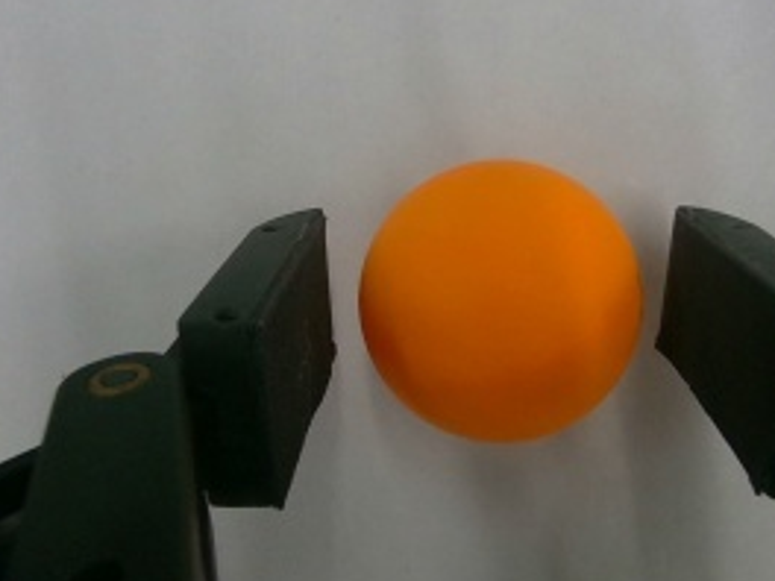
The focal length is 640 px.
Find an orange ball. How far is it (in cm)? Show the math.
Pixel: (500, 303)
Endpoints: (359, 300), (641, 300)
Size in pixels = 641 - 359 = 282 px
Real size ~ 3.8 cm
Distance from the camera = focal length * real size / size in pixels = 640 * 3.8 / 282 = 8.6 cm
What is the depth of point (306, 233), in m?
0.091
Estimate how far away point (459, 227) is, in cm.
8.3
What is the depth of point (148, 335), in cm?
11.9
